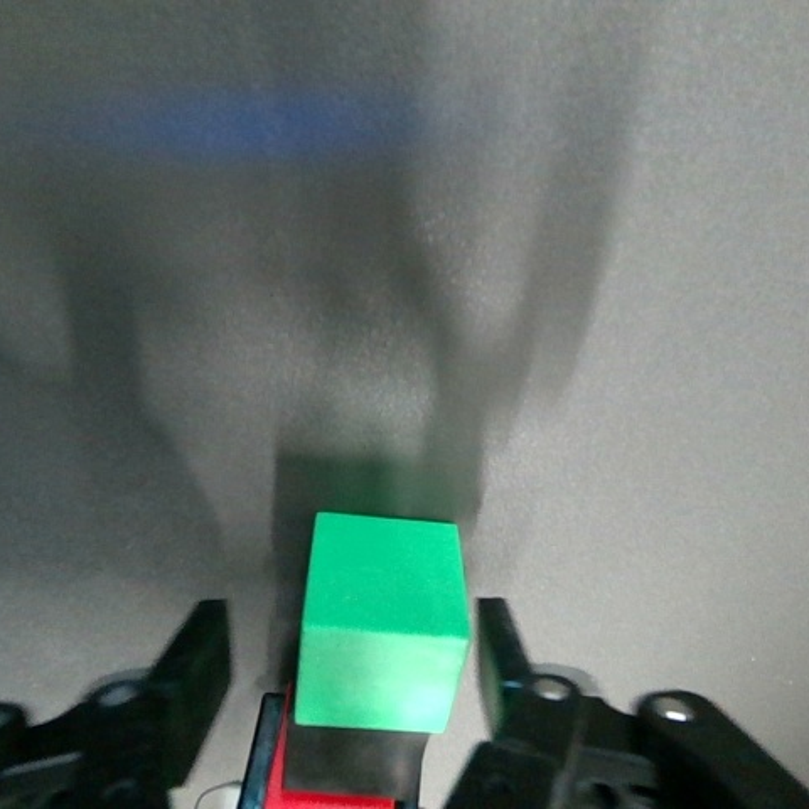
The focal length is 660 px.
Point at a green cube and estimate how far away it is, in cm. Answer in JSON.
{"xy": [386, 627], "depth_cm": 13.0}
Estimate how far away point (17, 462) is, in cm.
14.6
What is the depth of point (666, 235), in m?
0.12
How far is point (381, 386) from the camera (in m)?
0.14
